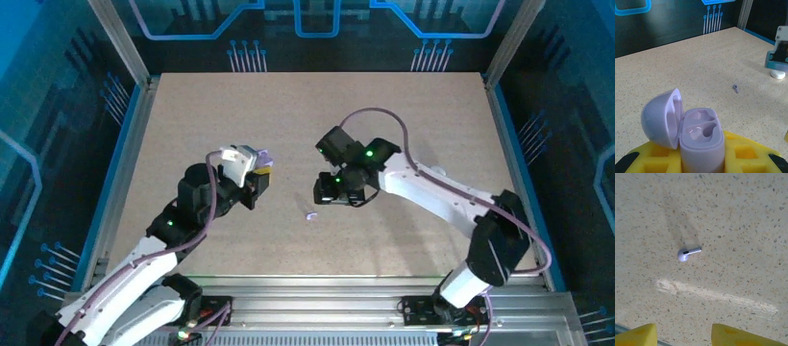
The approach-axis offset between the TCP and the tiny lavender earbud at (x=688, y=254) is 12.7 cm.
To face the tiny lavender earbud at (x=688, y=254) head-on, the hand should translate 0.6 cm right and 0.2 cm up.
